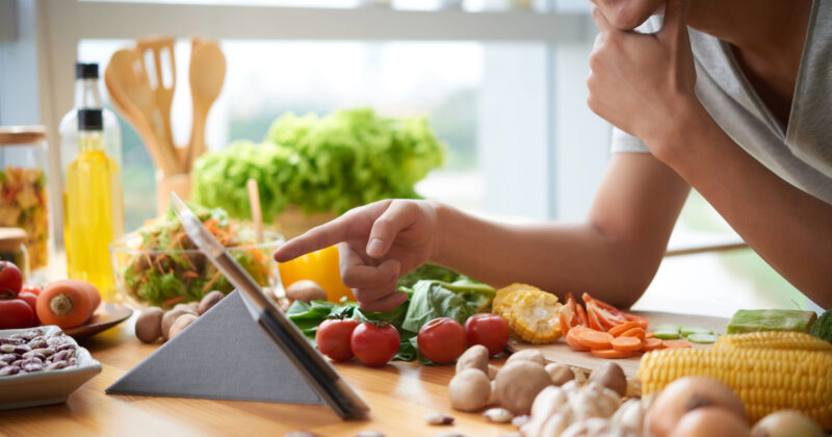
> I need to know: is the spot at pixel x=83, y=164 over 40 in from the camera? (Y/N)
Y
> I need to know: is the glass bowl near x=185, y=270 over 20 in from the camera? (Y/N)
Y
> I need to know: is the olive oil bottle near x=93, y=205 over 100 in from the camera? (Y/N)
N
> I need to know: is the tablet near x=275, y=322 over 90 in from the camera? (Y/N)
N
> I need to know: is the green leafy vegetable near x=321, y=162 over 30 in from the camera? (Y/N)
Y
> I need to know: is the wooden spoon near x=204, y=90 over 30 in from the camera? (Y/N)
Y
